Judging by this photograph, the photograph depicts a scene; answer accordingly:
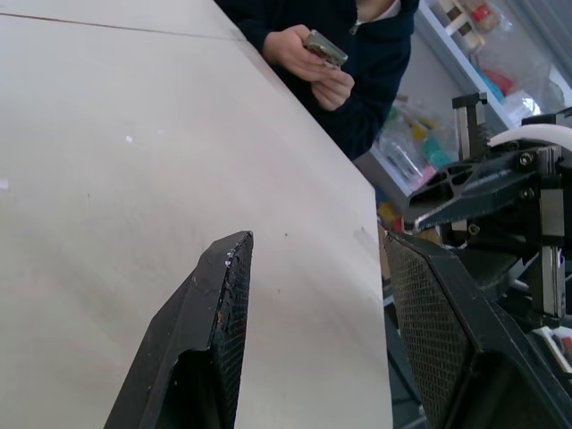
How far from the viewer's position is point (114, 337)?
0.14 meters

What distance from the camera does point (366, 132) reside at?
0.87 m

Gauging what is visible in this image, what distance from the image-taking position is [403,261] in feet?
0.30

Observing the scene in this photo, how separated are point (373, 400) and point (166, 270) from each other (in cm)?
18.4

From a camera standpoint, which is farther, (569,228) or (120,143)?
(120,143)

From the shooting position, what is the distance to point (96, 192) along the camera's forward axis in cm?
18.6

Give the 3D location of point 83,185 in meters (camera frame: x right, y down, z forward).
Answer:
(-0.105, -0.016, 0.181)

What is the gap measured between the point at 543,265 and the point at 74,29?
328mm

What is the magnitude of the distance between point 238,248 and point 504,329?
5.9 cm

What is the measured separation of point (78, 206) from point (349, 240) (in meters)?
0.33

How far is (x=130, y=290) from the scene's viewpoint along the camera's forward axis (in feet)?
0.54

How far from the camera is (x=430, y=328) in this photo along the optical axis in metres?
0.07

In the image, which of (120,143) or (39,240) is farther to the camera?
(120,143)

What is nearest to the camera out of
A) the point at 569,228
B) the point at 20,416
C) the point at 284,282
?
the point at 20,416

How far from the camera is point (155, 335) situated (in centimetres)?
6.5

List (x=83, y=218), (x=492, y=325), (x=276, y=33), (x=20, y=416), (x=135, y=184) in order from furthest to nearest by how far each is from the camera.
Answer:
(x=276, y=33)
(x=135, y=184)
(x=83, y=218)
(x=20, y=416)
(x=492, y=325)

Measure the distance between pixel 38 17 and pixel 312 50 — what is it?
0.45 m

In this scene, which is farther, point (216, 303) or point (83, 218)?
point (83, 218)

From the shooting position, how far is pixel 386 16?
78.1 centimetres

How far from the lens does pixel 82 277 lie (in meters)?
0.15

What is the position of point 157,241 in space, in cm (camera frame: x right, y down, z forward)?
(-7.2, 1.5, 19.8)

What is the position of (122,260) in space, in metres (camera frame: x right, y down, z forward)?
(-0.080, 0.022, 0.173)

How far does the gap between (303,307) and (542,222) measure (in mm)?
170
